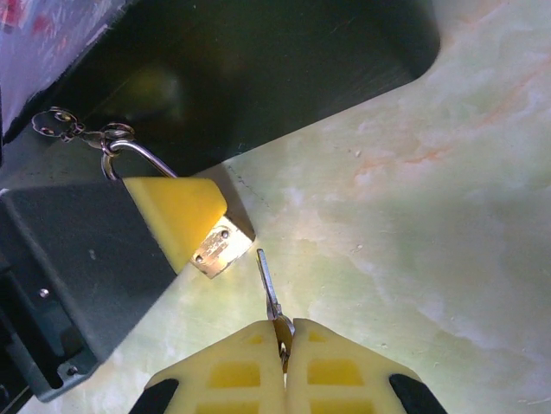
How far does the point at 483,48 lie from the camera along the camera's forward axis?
0.11 m

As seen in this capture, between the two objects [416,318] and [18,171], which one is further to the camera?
[18,171]

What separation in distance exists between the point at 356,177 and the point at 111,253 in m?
0.09

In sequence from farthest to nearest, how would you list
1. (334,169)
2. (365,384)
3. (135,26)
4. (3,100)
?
(3,100) → (334,169) → (135,26) → (365,384)

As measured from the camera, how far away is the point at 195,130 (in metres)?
0.14

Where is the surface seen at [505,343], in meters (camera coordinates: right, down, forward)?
(0.063, 0.037, 0.091)

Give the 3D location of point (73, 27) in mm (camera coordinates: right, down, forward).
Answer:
(-62, -55, 103)

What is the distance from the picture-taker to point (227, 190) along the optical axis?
0.575 feet

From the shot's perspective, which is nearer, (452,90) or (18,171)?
(452,90)

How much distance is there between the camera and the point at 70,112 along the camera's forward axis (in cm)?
12.0

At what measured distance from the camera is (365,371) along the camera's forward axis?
0.07 metres

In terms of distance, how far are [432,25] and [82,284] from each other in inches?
5.41

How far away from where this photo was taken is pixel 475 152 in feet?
0.34

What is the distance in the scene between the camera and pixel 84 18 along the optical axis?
0.10 m

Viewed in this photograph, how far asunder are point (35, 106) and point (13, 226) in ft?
0.17

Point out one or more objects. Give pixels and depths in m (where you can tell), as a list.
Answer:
- thin grey key [268, 284]
- small brass padlock [220, 248]: 0.155 m

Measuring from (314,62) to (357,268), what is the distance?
0.07m

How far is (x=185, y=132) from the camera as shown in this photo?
0.14 meters
